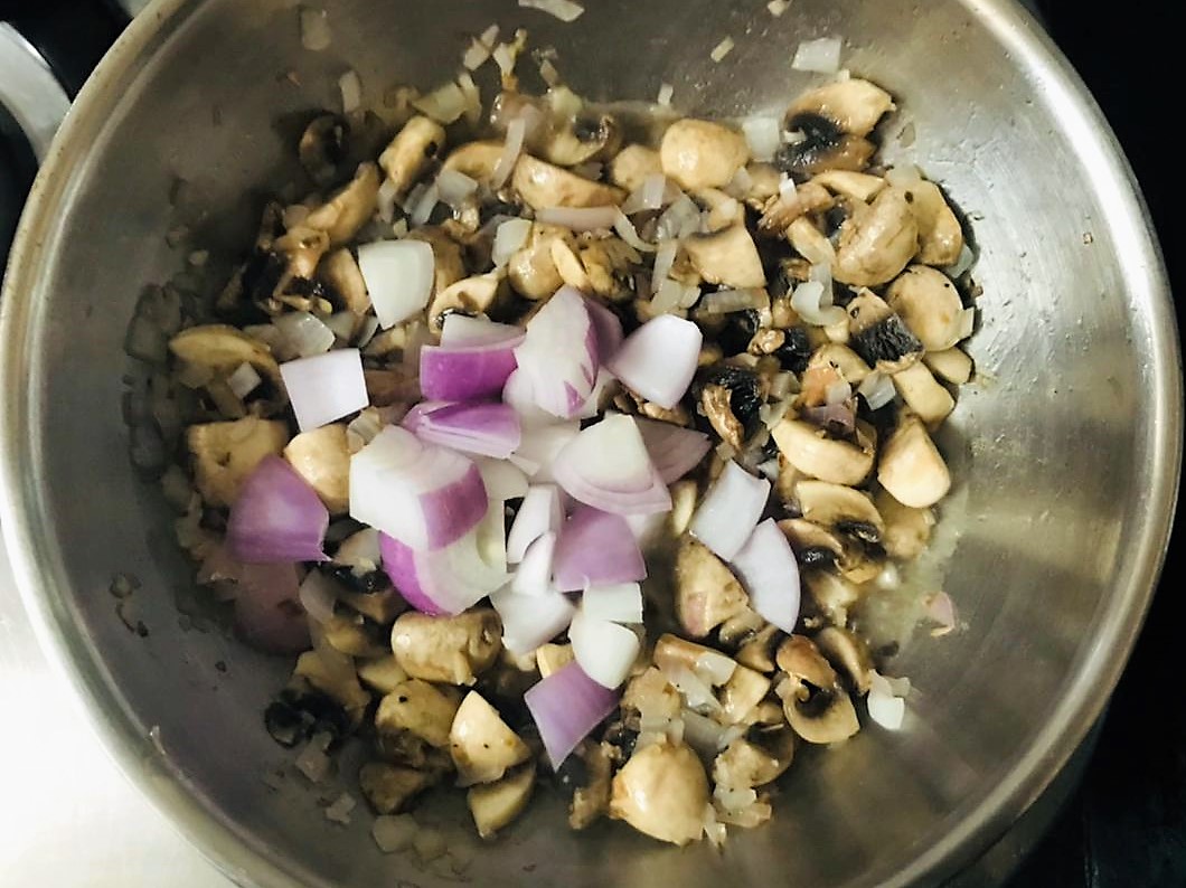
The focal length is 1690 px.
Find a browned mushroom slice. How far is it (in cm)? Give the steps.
Pixel: (813, 693)
Edge pixels: (788, 638), (836, 742)
Size in the image = √((836 − 788)² + (742 − 638)²) = 115 px
Physical size ≈ 2.4 cm
Depth = focal length × physical size / size in the image = 1690 × 2.4 / 115 = 35.3 cm
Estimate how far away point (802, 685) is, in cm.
35.6
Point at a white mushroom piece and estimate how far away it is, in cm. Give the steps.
Pixel: (832, 126)
Edge pixels: (781, 169), (883, 90)
Size in the image = √((883 − 781)² + (169 − 90)²) = 129 px
Physical size ≈ 2.9 cm
Depth = focal length × physical size / size in the image = 1690 × 2.9 / 129 = 38.0 cm
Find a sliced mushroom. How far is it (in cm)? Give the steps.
Pixel: (558, 186)
Edge pixels: (511, 176), (621, 200)
Size in the image = √((621 − 511)² + (200 − 176)²) = 113 px
Physical size ≈ 2.5 cm
Depth = focal length × physical size / size in the image = 1690 × 2.5 / 113 = 37.4 cm
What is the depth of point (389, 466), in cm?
34.6
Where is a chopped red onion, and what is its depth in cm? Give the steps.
Pixel: (415, 490)
Edge pixels: (350, 464), (481, 517)
Size in the image = √((481 − 350)² + (517 − 464)²) = 141 px
Physical size ≈ 2.9 cm
Depth = focal length × physical size / size in the image = 1690 × 2.9 / 141 = 34.8 cm
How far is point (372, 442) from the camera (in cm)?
35.1
